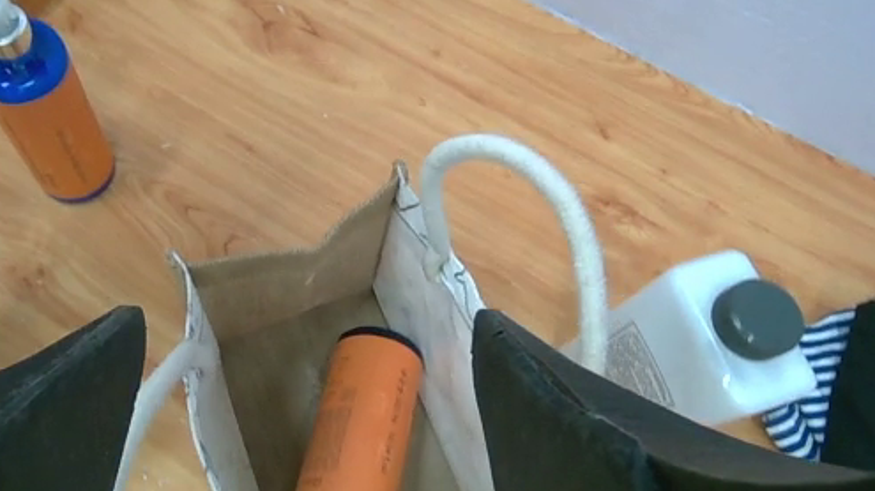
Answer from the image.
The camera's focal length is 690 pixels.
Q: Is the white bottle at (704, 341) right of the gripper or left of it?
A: right
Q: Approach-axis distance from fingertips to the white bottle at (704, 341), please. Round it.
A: about 0.09 m
